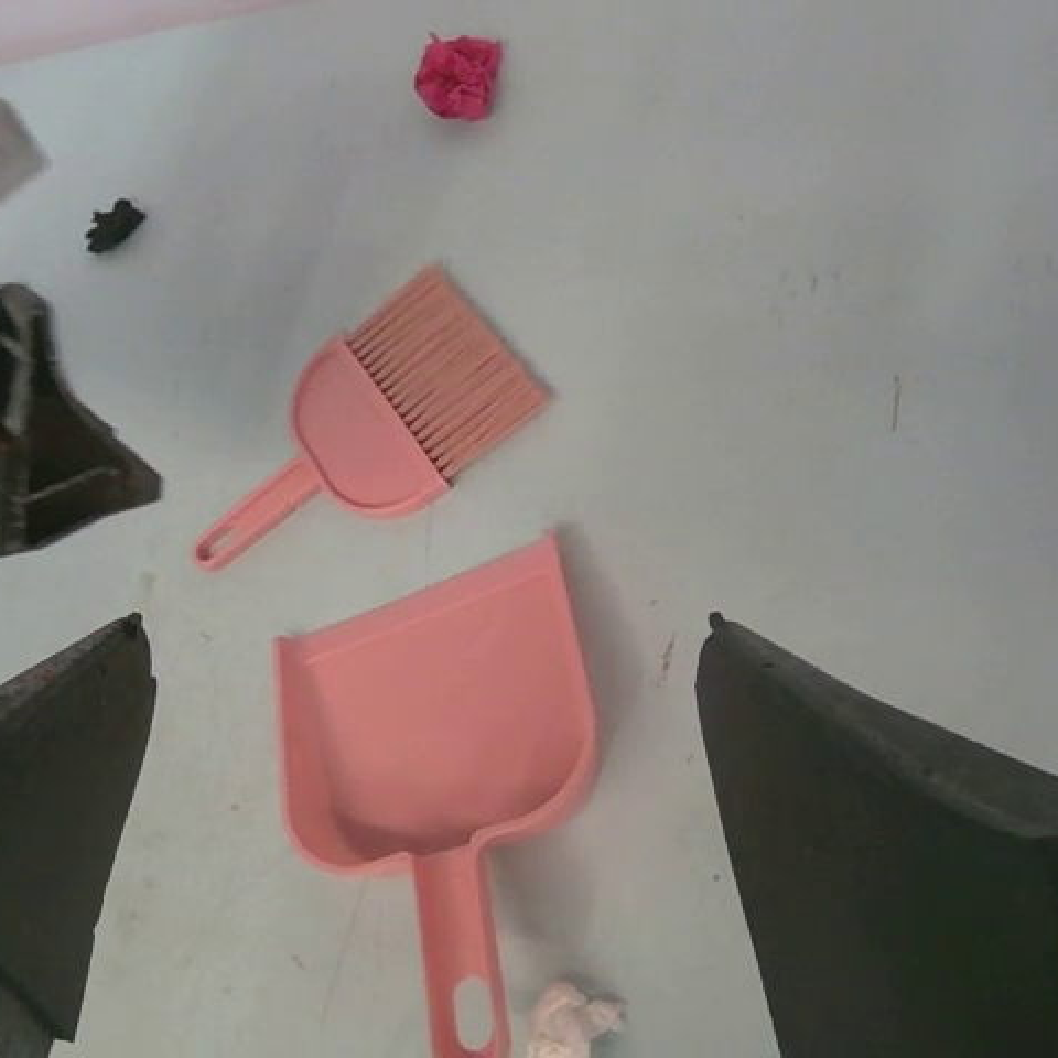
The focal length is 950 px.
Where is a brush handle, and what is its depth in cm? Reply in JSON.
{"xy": [292, 483], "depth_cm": 49.6}
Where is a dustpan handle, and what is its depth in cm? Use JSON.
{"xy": [448, 876], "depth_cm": 35.7}
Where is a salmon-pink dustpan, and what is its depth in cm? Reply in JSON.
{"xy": [435, 706], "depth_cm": 41.5}
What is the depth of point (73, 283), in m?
0.650
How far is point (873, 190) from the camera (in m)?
0.428
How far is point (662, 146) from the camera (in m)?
0.487
